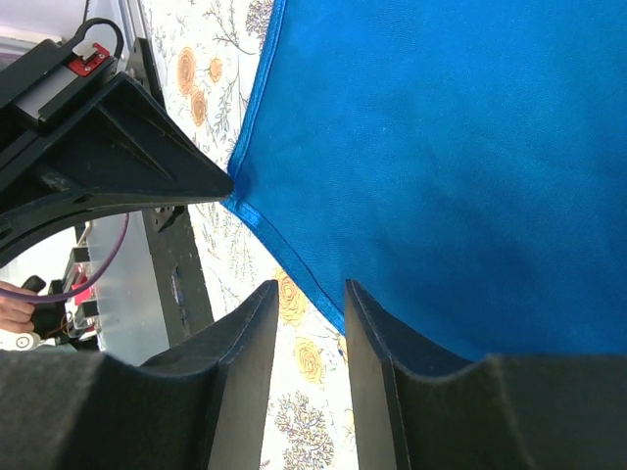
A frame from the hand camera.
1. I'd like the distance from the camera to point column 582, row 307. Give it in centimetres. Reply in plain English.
Maybe 11.5cm.
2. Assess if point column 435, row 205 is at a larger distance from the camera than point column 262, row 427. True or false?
true
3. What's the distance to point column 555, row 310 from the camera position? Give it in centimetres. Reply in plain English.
12.0cm from the camera.
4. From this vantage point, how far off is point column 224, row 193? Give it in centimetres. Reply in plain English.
The depth is 21.5cm.
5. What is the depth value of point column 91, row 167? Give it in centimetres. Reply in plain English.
I'd say 17.2cm.
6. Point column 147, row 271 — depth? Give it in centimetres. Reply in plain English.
Somewhere near 45.6cm.
